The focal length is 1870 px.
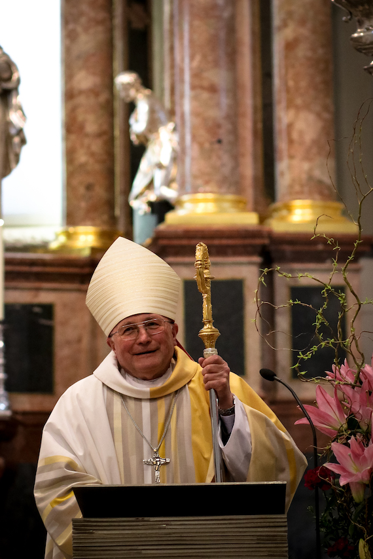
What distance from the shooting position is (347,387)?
463 centimetres

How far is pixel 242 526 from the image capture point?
14.0 ft

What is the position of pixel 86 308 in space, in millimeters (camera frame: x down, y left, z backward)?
(214, 734, -13732)

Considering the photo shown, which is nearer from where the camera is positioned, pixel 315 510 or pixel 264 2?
pixel 315 510

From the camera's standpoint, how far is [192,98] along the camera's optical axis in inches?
527

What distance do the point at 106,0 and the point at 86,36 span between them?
0.41 meters

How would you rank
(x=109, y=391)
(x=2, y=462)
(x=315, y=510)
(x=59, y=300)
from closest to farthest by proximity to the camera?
(x=315, y=510), (x=109, y=391), (x=2, y=462), (x=59, y=300)

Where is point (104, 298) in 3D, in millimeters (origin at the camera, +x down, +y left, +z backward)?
(70, 306, -6960)

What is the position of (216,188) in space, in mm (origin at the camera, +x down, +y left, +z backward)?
(-646, -211, -13227)

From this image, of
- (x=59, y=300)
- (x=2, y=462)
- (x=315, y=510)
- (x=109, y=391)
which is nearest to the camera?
(x=315, y=510)

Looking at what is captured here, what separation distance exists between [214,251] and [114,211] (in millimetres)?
3329

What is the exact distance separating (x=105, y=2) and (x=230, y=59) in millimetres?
2527

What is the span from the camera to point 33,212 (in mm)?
16775

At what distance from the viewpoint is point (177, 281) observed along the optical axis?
7.20m

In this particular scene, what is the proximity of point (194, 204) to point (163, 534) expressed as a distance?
895 centimetres

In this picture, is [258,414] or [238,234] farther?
[238,234]

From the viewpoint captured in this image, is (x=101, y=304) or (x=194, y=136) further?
(x=194, y=136)

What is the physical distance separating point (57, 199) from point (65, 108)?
1.38 m

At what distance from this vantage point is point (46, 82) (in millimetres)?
16853

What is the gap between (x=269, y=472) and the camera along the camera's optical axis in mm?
6369

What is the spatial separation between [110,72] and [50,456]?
983 centimetres

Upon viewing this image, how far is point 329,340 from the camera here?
15.4ft

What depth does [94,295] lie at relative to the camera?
7.06m
